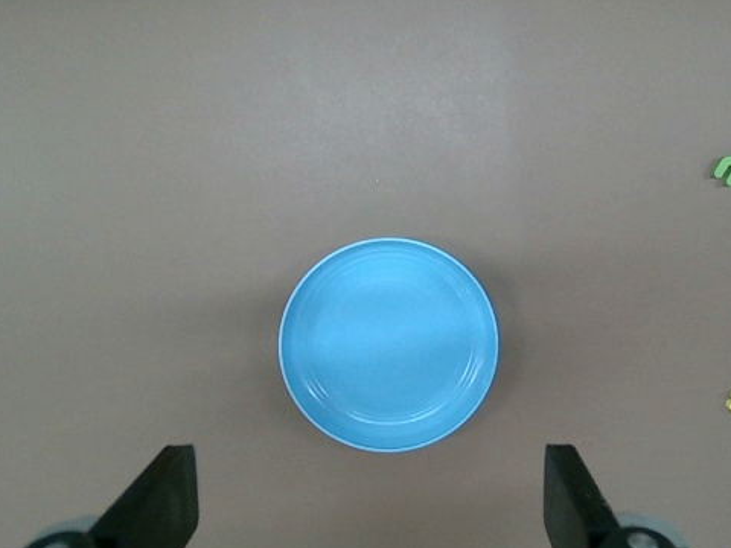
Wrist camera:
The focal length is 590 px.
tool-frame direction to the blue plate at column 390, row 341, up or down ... down
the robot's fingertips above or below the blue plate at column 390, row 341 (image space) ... below
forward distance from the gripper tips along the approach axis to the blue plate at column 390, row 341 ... 38.0 centimeters
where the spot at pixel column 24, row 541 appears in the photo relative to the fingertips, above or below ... below
